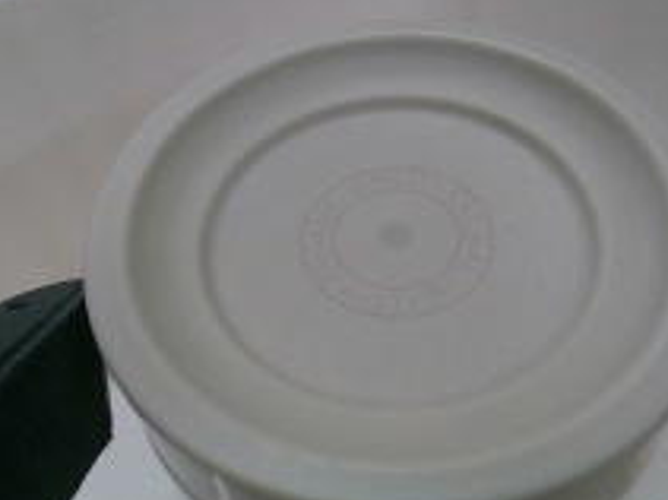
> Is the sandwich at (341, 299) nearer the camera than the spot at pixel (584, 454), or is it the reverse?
Not found.
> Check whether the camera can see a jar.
Yes.
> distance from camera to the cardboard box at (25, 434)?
Can't see any cardboard box.
